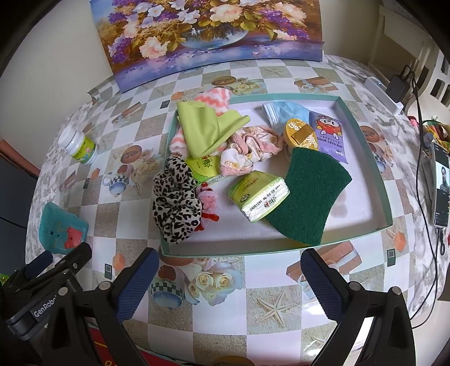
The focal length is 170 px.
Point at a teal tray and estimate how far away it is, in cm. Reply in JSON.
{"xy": [360, 145], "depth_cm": 20.1}
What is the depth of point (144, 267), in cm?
8.5
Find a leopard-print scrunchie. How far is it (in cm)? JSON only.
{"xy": [176, 201], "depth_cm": 18.6}
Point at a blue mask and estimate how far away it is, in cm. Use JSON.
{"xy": [284, 111], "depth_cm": 22.5}
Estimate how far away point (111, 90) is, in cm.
40.7
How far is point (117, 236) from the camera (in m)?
0.231
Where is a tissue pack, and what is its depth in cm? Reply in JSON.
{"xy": [257, 194], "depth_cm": 14.9}
